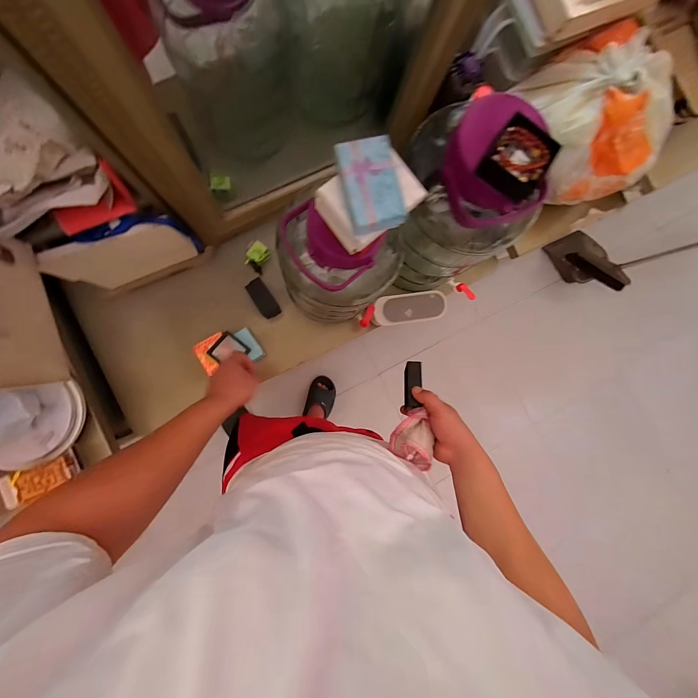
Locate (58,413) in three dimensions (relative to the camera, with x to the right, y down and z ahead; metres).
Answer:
(-0.517, 0.115, 0.534)

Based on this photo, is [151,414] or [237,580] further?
[151,414]

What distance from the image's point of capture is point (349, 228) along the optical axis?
31.0 centimetres

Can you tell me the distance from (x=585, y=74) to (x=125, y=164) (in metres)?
0.802

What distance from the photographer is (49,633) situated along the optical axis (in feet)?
0.450

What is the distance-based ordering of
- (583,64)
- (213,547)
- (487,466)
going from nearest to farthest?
(213,547)
(487,466)
(583,64)

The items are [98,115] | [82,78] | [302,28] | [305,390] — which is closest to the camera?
[82,78]

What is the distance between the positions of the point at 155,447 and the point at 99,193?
0.369 m

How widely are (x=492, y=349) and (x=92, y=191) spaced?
1.965m

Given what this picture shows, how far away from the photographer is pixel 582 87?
55.6 centimetres

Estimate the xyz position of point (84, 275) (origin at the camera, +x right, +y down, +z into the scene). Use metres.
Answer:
(-0.519, -0.145, 0.589)

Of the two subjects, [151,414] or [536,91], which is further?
[151,414]

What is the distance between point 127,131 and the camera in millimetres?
358

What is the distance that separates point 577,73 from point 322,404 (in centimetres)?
117.3

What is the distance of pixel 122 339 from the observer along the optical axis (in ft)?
2.362

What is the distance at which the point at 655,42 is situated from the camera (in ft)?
2.005

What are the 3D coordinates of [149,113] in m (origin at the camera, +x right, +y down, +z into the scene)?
(-0.233, -0.275, 0.350)

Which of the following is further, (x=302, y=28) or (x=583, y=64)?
(x=302, y=28)

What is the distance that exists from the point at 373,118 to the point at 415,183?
62.8 centimetres

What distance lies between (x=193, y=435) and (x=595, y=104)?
0.904m

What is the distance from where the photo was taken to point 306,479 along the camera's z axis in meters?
0.284

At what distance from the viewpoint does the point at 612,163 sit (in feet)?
1.952

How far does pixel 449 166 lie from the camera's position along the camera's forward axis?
434 millimetres
